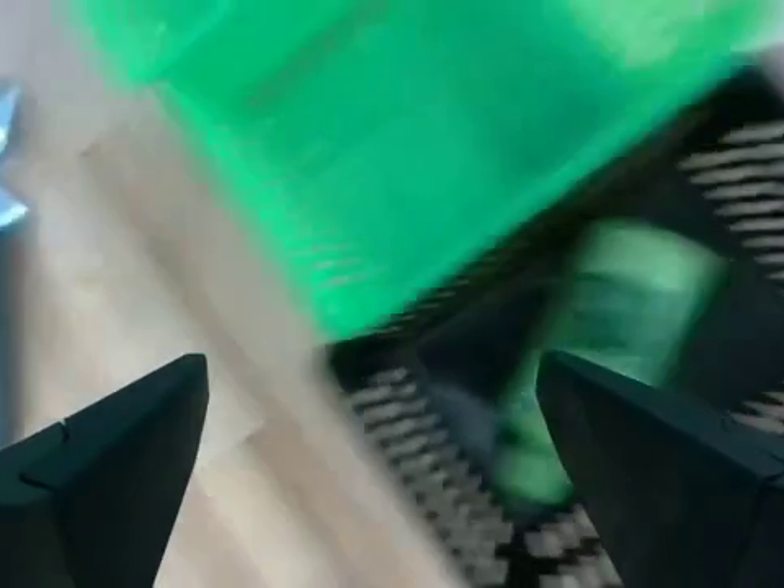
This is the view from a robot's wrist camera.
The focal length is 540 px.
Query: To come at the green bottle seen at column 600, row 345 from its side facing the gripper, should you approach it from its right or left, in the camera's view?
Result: left
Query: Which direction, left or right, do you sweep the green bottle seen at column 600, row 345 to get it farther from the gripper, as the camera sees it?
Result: right
